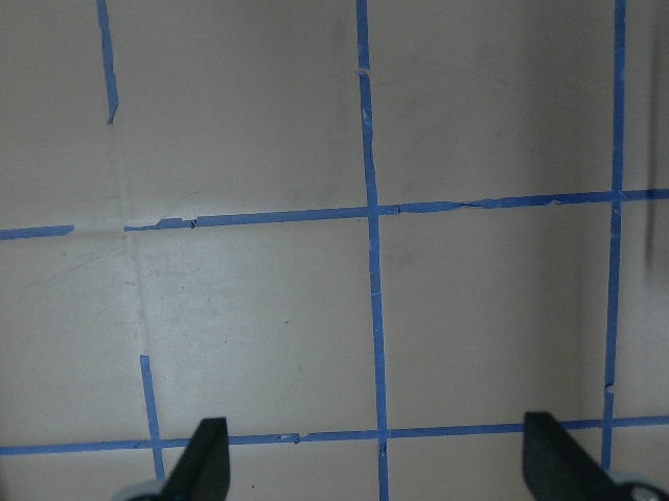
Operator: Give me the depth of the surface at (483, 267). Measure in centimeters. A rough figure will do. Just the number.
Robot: 49
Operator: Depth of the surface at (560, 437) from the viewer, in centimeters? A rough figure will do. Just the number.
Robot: 13
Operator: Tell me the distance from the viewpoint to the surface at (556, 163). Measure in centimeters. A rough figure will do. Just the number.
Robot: 47
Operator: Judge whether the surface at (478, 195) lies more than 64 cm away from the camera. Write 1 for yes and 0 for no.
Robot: 0
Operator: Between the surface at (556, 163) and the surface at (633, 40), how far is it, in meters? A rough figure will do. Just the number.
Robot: 0.13
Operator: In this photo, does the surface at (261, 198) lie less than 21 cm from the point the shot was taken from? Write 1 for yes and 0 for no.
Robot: 0
